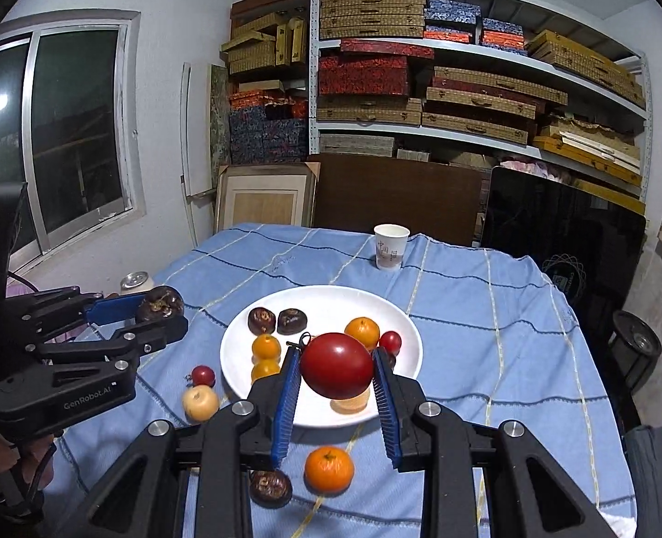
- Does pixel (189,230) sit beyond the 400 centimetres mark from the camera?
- no
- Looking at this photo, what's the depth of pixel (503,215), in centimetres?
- 111.2 centimetres
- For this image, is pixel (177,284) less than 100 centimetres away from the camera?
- yes
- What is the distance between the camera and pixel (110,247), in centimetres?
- 109.2 centimetres
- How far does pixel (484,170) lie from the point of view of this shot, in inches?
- 45.9 inches
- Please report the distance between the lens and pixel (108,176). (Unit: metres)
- 1.044 metres
